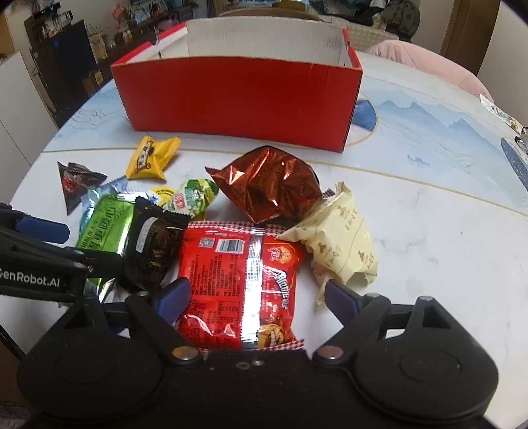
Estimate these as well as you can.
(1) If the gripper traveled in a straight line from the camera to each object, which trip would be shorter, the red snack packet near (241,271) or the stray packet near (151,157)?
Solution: the red snack packet
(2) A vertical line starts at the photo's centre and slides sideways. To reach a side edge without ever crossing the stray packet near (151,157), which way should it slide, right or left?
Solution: right
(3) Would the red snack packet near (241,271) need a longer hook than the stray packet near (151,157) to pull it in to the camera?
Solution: no
